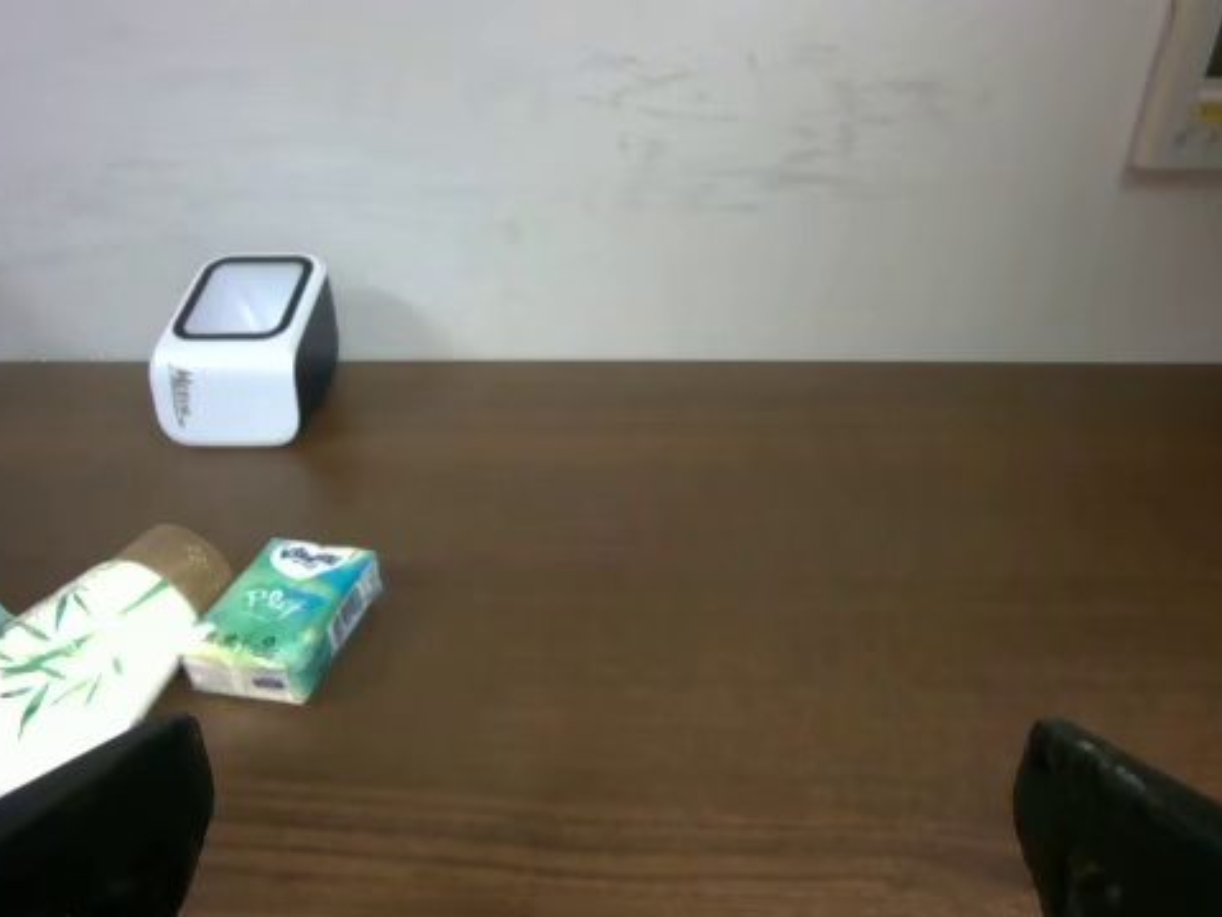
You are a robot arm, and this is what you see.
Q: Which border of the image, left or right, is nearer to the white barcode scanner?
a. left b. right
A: a
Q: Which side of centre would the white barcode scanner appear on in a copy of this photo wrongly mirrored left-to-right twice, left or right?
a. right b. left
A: b
